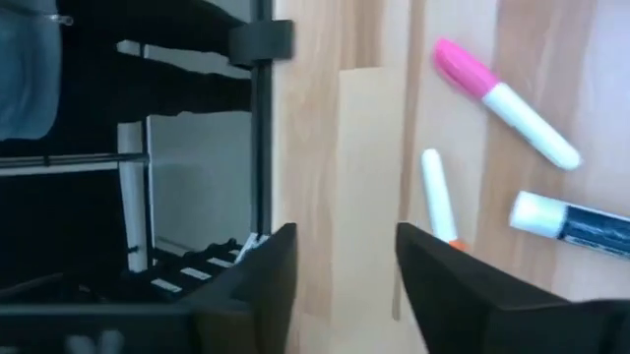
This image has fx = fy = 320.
Operator: Which side of the small orange-tipped marker located at [439, 197] would I tap, right or left as seen in the image, to move it farther from the dark blue marker located at [577, 225]?
Robot: right
Operator: Sweeping the small orange-tipped marker located at [439, 197] farther from the dark blue marker located at [577, 225]: fingers go on which side of the small orange-tipped marker located at [439, 197], right or left, in the camera view?
Robot: right
